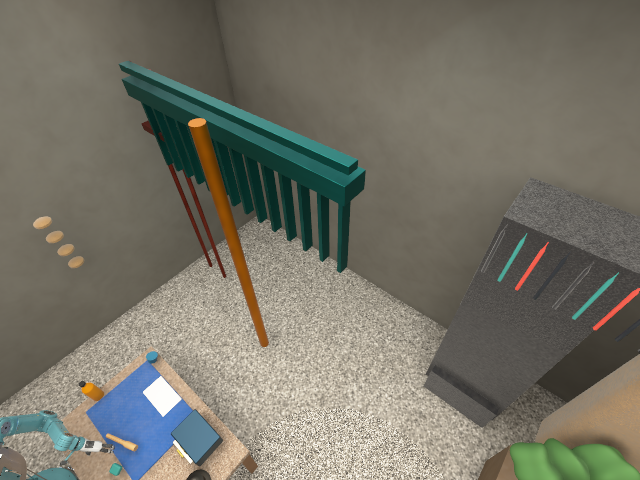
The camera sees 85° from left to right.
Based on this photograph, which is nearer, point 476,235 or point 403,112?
point 403,112

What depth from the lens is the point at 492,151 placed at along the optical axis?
6.135 ft

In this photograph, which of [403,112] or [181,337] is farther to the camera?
[181,337]

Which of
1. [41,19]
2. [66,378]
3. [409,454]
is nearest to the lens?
[41,19]

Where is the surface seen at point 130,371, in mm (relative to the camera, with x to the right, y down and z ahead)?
(-1317, 914, 2422)

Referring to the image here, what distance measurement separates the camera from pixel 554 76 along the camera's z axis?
4.933ft

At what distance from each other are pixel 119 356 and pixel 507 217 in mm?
3093

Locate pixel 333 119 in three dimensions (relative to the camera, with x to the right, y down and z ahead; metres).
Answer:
(0.096, -0.856, 2.477)

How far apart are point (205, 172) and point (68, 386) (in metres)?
2.38

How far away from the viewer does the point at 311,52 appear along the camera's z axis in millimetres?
2261

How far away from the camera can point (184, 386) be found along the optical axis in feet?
7.68

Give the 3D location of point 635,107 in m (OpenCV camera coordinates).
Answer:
(1.260, -0.529, 1.392)

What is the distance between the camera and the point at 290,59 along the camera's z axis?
2.41m

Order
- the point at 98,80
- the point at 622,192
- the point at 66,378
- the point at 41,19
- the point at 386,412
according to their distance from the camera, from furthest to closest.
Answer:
1. the point at 66,378
2. the point at 386,412
3. the point at 98,80
4. the point at 41,19
5. the point at 622,192

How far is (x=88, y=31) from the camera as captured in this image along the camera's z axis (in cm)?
206.2

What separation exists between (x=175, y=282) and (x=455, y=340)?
2.63 metres

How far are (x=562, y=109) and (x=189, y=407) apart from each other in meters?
2.63

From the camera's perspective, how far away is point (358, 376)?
278.8 centimetres

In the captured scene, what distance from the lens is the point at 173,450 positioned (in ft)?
6.84

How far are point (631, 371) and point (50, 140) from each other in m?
3.19

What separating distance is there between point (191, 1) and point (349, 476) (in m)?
3.43

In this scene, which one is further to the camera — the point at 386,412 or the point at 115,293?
the point at 115,293

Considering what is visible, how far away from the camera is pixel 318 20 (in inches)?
82.29
